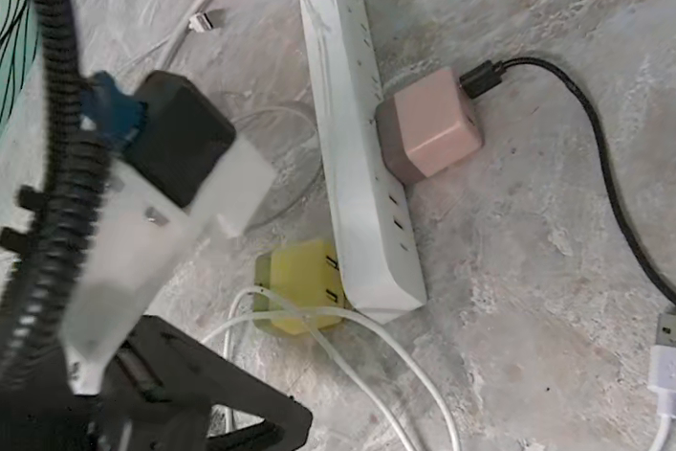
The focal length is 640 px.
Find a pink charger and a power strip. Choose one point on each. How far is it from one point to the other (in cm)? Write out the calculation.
Pink charger: at (430, 135), depth ≈ 31.8 cm
Power strip: at (379, 262), depth ≈ 30.3 cm
Difference across the image ≈ 6.5 cm
Depth difference = 31.8 − 30.3 = 1.5 cm
Total distance = √(difference across the image² + depth difference²) = √(6.5² + 1.5²) = 6.7 cm
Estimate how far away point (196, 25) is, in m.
0.513
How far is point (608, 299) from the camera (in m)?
0.265
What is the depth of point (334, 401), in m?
0.328
